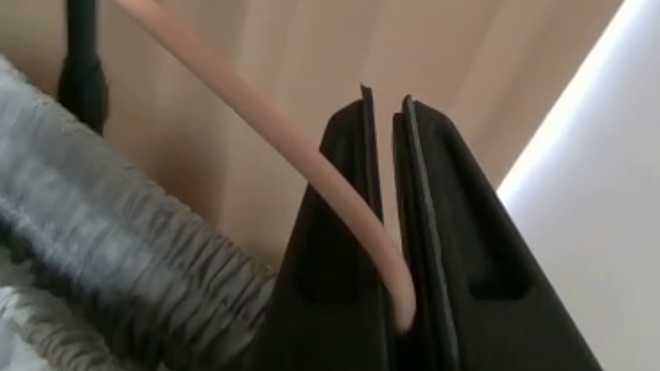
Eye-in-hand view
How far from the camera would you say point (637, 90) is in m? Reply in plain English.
Measured from the camera, point (637, 90) is 0.809 m away.
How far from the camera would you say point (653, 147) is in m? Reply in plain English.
Measured from the camera, point (653, 147) is 0.805 m away.
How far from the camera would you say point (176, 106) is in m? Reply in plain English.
Measured from the camera, point (176, 106) is 0.774 m away.
